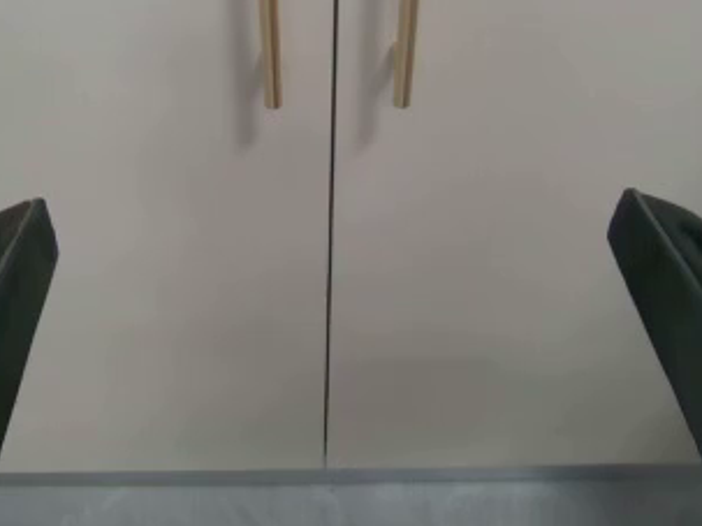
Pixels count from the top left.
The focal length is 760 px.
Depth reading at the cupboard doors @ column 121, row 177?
528 mm.

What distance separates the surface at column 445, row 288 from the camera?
628 mm.

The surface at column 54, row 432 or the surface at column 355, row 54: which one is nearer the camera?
The surface at column 355, row 54.

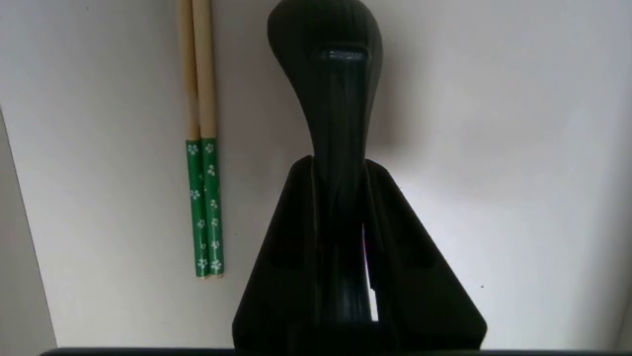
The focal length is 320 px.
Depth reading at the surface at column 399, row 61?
155 mm.

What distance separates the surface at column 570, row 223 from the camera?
182 mm.

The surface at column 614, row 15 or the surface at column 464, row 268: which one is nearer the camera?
The surface at column 614, row 15.

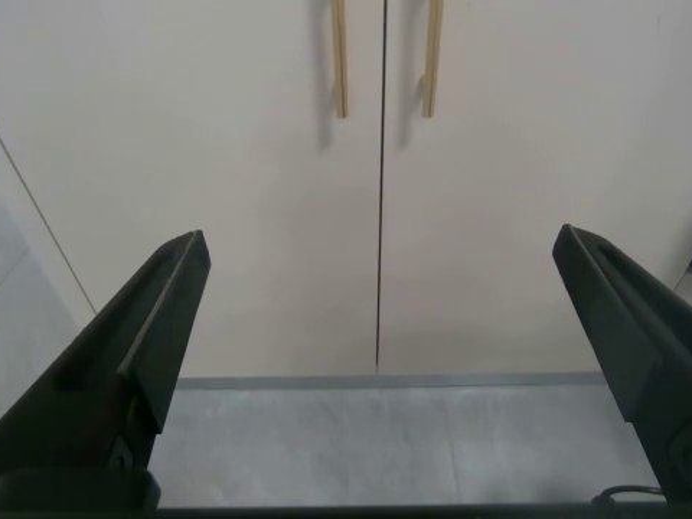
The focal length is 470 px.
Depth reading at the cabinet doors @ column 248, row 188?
527 mm.

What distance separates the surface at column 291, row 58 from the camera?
432 mm.

